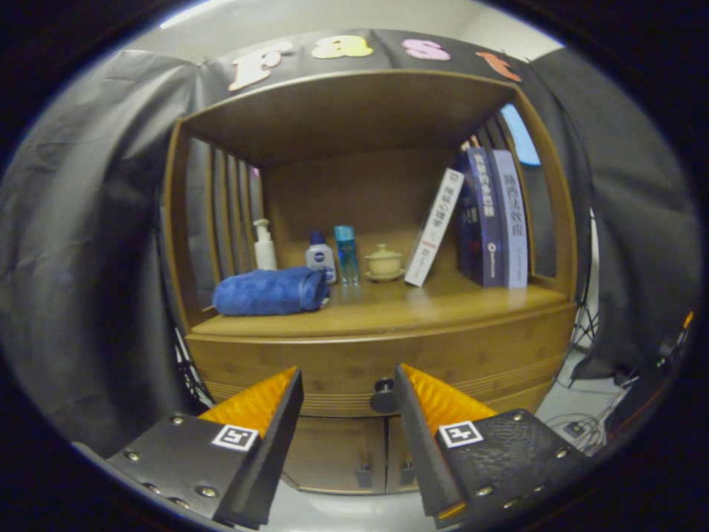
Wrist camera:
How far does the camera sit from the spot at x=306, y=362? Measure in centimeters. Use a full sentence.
Looking through the camera, the spot at x=306, y=362 is about 25.9 cm away.
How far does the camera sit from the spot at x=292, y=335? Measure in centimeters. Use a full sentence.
Looking through the camera, the spot at x=292, y=335 is about 26.8 cm away.
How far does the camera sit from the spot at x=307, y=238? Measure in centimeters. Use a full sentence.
Looking through the camera, the spot at x=307, y=238 is about 60.9 cm away.
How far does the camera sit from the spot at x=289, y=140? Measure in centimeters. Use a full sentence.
Looking through the camera, the spot at x=289, y=140 is about 45.5 cm away.
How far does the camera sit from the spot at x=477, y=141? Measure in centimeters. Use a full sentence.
Looking through the camera, the spot at x=477, y=141 is about 44.0 cm away.
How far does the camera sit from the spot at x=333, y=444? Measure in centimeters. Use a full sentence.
Looking through the camera, the spot at x=333, y=444 is about 26.1 cm away.
